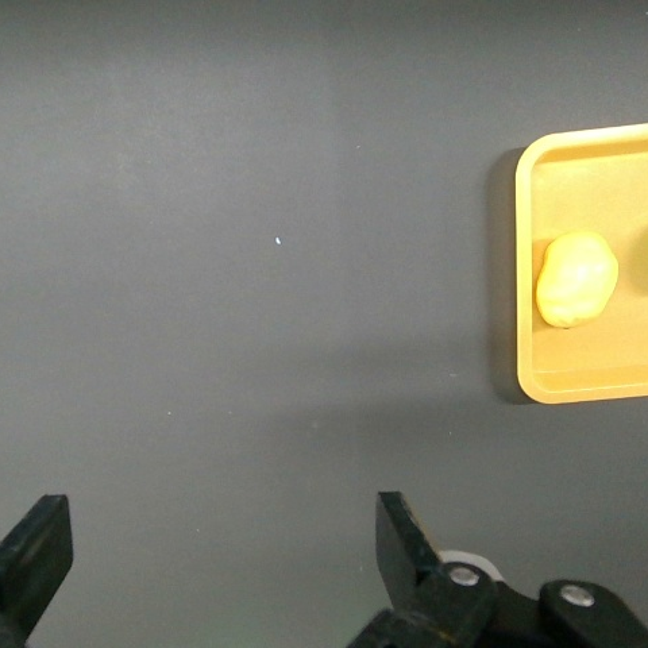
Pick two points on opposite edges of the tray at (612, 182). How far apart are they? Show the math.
Actual size ≈ 26.3 cm
Edge pixels: (600, 128), (600, 398)
Size in pixels = 398 − 128 = 270 px
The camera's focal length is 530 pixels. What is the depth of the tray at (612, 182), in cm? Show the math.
Distance = focal length × actual size / size in pixels = 530 × 26.3 / 270 = 51.6 cm
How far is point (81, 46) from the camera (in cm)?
50.6
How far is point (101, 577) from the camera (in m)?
0.622
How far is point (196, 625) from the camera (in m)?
0.630
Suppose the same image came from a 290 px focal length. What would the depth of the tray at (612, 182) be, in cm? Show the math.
Distance = focal length × actual size / size in pixels = 290 × 26.3 / 270 = 28.2 cm
